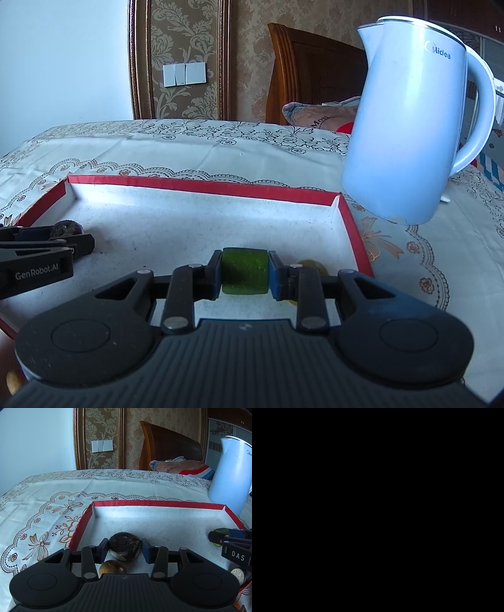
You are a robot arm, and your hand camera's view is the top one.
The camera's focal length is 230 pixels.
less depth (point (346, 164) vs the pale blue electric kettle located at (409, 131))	the pale blue electric kettle located at (409, 131)
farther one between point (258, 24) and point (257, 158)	point (258, 24)
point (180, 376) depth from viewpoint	4 cm
